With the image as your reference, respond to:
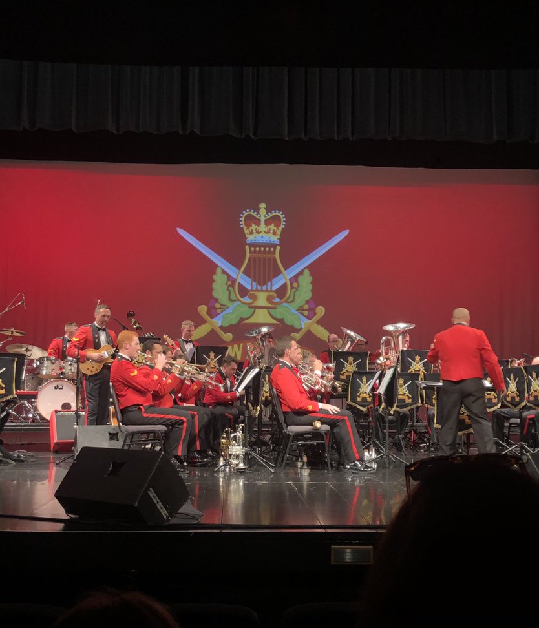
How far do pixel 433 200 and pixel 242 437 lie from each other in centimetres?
616

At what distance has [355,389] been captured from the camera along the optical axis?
28.4 ft

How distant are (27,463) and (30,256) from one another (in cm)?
481

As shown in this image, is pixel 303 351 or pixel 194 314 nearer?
pixel 303 351

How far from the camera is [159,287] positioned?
40.7ft

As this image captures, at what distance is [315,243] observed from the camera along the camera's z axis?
1254cm

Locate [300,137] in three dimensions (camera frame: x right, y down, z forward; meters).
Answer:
(0.50, -2.79, 11.49)

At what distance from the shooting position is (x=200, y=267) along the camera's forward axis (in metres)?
12.4

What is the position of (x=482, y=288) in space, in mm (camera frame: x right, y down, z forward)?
(3690, -443, 12661)

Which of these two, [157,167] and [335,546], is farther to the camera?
[157,167]

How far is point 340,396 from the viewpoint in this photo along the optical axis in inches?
385

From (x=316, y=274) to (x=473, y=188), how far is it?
10.4 ft

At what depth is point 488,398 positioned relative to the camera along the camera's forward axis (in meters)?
9.76

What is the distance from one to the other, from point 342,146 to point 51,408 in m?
6.49

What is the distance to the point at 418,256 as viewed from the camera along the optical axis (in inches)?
499

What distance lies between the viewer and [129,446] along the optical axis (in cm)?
764

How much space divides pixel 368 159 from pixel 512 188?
2.57 meters

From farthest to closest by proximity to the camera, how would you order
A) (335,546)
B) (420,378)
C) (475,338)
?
1. (420,378)
2. (475,338)
3. (335,546)

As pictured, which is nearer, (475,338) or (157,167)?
(475,338)

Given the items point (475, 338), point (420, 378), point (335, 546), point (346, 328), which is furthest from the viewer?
point (346, 328)

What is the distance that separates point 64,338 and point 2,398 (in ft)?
7.59

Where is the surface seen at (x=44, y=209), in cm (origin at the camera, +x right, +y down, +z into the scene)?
(-381, -178, 1236)

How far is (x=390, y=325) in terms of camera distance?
35.4 feet
